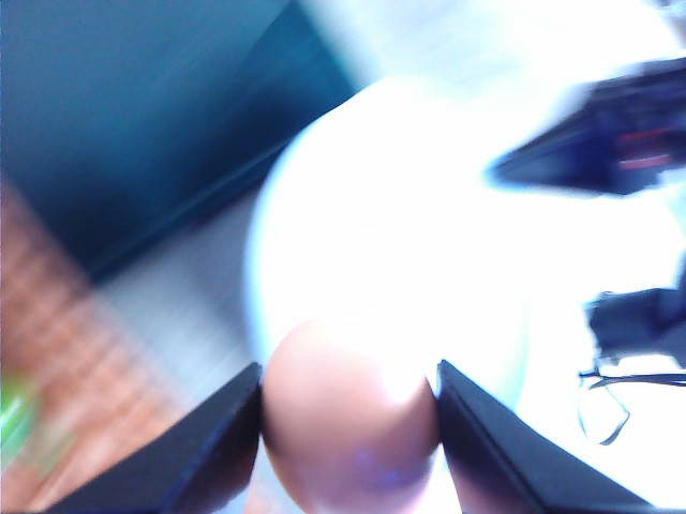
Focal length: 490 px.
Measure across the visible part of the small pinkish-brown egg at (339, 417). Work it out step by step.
Real span ≈ 3.7 cm
Opposite edges: (264, 417), (436, 417)
Apparent span = 436 − 264 = 172 px
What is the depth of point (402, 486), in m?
0.094
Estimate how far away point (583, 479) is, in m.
0.074
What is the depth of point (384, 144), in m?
0.301
